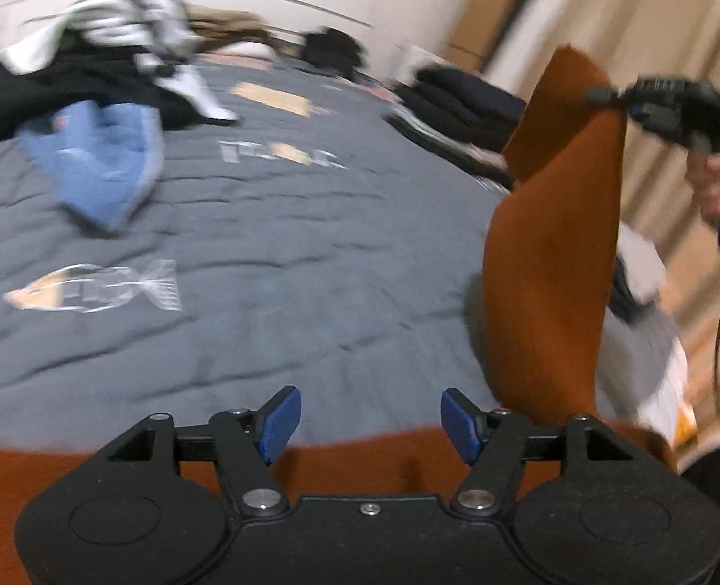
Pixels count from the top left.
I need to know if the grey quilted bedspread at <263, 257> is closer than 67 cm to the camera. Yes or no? Yes.
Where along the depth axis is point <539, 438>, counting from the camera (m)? 0.084 m from the camera.
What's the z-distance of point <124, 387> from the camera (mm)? 171 mm or so.
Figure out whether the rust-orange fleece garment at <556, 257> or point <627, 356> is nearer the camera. It looks like the rust-orange fleece garment at <556, 257> is nearer.
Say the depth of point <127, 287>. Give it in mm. The camera is 226 mm from point <127, 287>.
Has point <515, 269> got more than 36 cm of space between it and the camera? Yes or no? No.
